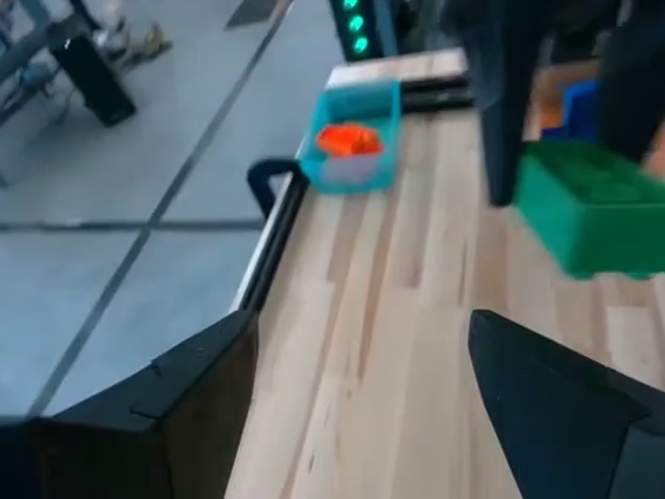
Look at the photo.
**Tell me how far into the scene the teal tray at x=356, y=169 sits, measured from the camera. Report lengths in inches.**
Approximately 23.7 inches

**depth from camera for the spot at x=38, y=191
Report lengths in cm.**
Approximately 300.4 centimeters

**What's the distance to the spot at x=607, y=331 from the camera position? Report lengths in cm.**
Approximately 41.1 centimeters

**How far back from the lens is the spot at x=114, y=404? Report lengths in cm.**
Approximately 6.2 centimeters

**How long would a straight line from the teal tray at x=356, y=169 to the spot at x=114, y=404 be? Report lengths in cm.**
Approximately 55.9 centimeters

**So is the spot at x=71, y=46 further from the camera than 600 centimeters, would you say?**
No

